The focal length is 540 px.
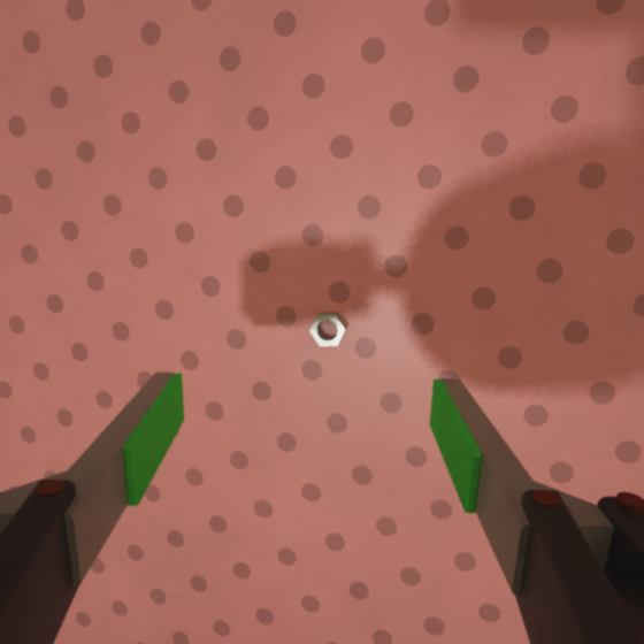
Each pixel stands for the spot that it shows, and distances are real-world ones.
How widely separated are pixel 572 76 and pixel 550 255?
0.062 m

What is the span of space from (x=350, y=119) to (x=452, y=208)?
0.052 meters

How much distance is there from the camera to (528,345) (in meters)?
0.208

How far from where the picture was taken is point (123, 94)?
8.96 inches

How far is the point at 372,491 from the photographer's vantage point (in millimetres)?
236

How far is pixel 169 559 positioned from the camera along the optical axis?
268 mm

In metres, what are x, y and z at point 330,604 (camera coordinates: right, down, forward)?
(0.004, 0.131, 0.251)

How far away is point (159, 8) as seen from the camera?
8.54 inches

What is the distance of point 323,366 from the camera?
230mm

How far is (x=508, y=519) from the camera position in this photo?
0.100m

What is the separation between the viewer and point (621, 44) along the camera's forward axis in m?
0.183

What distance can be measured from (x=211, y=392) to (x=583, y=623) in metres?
0.194

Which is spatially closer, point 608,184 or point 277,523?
point 608,184

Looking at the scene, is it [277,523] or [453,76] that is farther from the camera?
[277,523]

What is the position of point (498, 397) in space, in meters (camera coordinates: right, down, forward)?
(0.070, 0.030, 0.215)

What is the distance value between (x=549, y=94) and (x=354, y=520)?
18.7 centimetres
